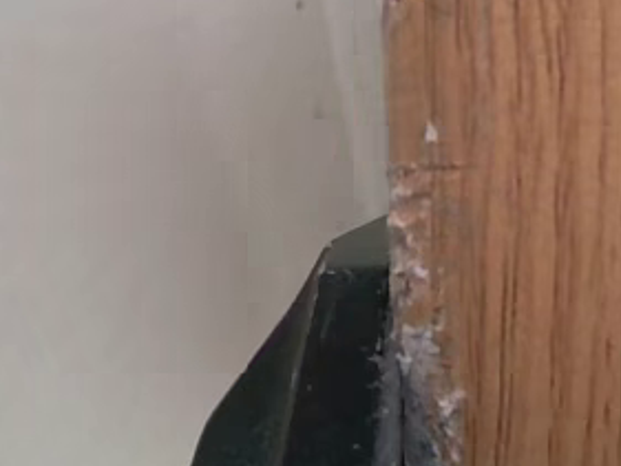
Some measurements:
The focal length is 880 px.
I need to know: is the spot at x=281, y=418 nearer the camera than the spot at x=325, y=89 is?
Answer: Yes
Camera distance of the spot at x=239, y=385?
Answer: 0.069 meters
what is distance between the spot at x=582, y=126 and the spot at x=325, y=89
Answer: 0.154 meters
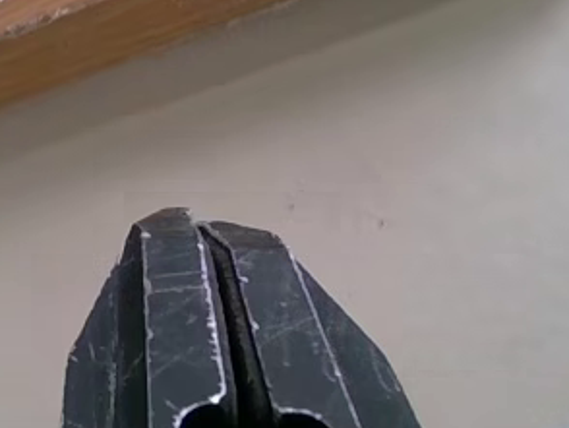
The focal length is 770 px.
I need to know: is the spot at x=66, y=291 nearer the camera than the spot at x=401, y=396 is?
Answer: No
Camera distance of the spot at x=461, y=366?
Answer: 0.128 meters
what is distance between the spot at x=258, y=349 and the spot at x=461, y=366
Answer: 0.067 meters
